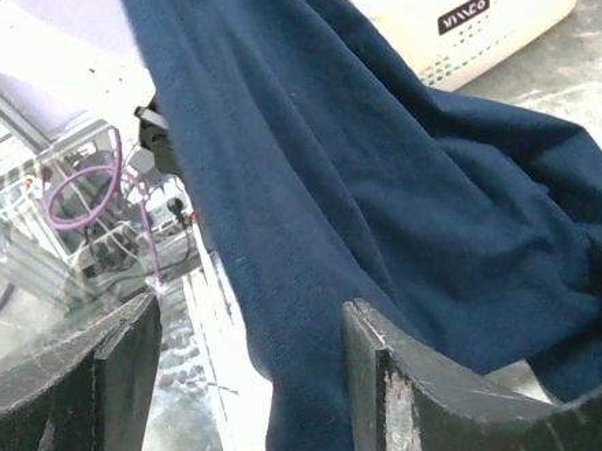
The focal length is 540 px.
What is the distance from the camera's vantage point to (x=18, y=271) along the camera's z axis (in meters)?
0.75

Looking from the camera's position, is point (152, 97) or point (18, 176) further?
point (18, 176)

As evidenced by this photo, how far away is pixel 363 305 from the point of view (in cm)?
13.3

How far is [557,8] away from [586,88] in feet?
0.33

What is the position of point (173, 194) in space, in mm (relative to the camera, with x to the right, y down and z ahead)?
(-167, -40, 694)

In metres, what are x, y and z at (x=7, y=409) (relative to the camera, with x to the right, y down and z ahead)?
(-0.038, 0.024, 0.067)

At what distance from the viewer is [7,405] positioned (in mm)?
69

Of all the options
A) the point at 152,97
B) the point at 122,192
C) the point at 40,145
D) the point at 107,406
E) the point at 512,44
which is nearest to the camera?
the point at 107,406

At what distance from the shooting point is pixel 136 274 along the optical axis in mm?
660

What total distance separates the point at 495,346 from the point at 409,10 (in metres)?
0.31

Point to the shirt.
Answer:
(371, 189)

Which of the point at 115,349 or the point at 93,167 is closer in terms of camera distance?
the point at 115,349

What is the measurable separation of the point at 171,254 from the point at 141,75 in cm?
21.1

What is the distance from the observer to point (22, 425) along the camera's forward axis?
64mm

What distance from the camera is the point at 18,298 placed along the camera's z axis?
0.73 metres

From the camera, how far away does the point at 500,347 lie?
397mm

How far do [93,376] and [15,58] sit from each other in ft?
1.78

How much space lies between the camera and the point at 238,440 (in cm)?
48.5
